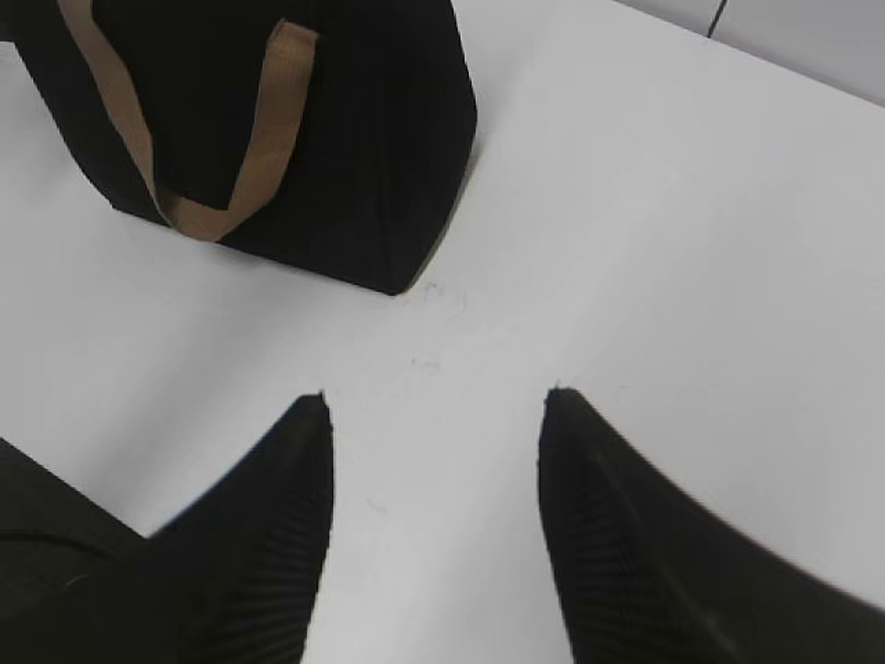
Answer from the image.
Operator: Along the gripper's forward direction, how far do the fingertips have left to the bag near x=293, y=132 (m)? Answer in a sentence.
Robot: Only counting the approach direction, the bag near x=293, y=132 is forward of the fingertip plane by 0.30 meters.
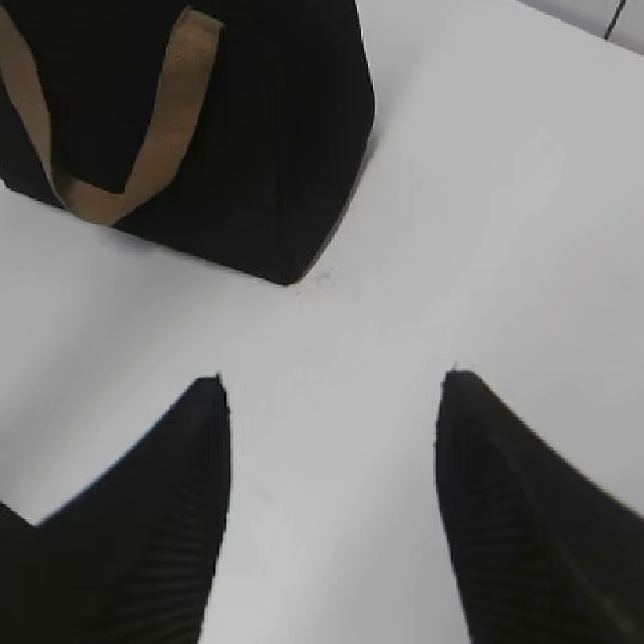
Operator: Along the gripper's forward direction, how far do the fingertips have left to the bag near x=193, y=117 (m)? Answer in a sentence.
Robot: Only counting the approach direction, the bag near x=193, y=117 is forward of the fingertip plane by 0.30 meters.
